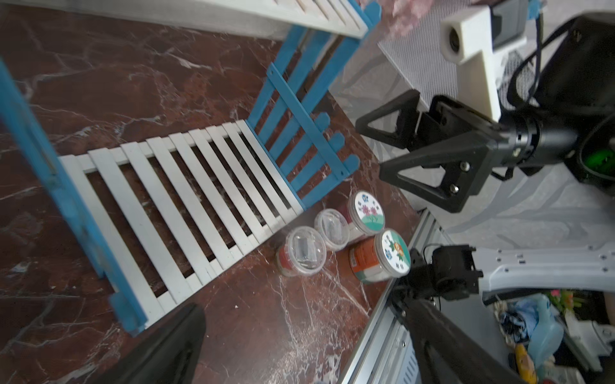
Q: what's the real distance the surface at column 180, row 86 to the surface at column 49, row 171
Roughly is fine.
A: I get 328 mm.
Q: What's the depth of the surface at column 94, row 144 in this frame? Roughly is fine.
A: It's about 291 mm away.
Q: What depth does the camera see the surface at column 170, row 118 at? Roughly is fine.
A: Around 369 mm.
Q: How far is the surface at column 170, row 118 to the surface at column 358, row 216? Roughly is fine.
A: Just about 364 mm.
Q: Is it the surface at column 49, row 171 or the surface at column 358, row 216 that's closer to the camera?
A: The surface at column 49, row 171 is closer to the camera.
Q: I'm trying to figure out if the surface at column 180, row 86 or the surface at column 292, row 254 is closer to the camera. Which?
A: The surface at column 292, row 254 is closer to the camera.
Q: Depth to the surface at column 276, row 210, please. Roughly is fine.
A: The camera is 385 mm from the surface at column 276, row 210.
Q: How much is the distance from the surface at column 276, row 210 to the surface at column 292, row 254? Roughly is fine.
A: Estimated: 100 mm.
